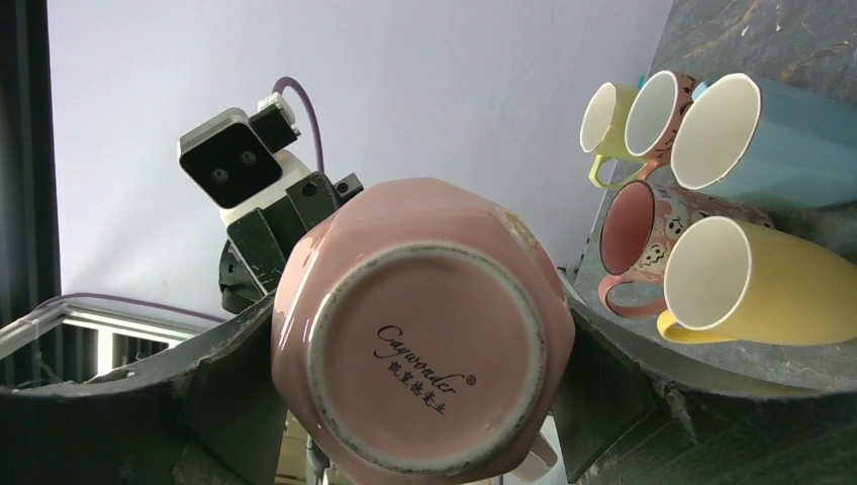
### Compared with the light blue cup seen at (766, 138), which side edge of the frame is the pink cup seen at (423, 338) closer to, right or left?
Left

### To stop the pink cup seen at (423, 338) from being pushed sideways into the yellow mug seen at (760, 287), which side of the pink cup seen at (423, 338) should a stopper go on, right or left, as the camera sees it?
Right

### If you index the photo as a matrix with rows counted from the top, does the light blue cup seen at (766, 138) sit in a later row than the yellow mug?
No

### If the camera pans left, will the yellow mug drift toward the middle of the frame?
No

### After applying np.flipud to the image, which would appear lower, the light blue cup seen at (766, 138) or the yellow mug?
The light blue cup

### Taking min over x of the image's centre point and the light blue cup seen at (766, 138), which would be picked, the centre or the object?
The centre

